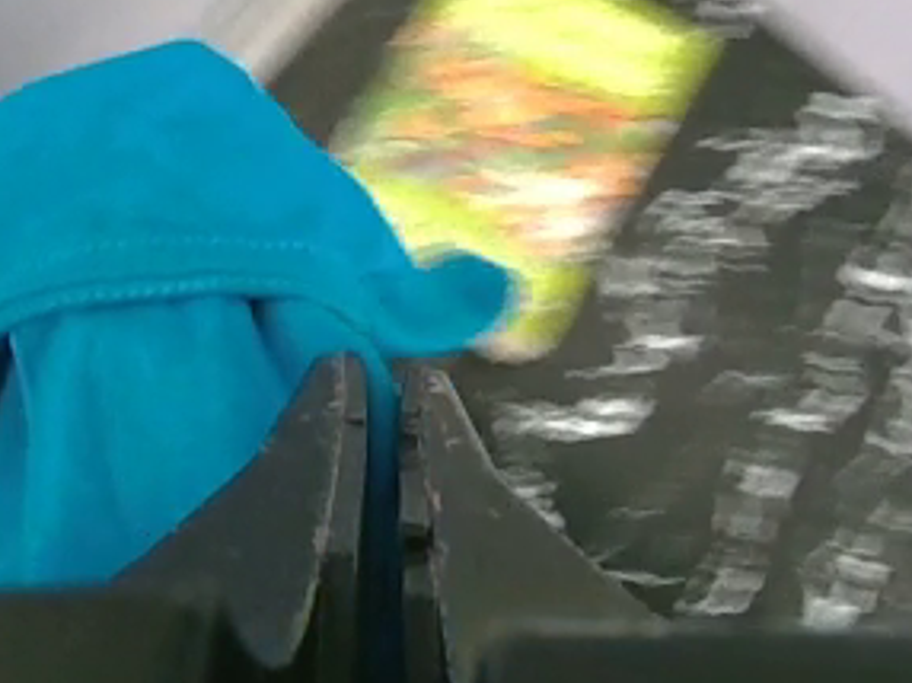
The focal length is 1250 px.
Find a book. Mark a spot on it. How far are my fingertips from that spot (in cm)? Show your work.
Where the fingertips would meet: at (393, 377), depth ~ 14.9 cm
Book: at (514, 122), depth ~ 64.3 cm
Ahead = object depth - fingertip depth = 64.3 - 14.9 = 49.4 cm
Right of the fingertips ~ 5.6 cm
Down from the fingertips ~ -6.7 cm
Distance = sqrt(ahead**2 + right**2 + down**2) = sqrt(49.4**2 + 5.6**2 + (-6.7)**2) = 50.2 cm
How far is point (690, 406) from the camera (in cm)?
64.6
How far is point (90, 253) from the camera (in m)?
0.165
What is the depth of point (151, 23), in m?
0.562
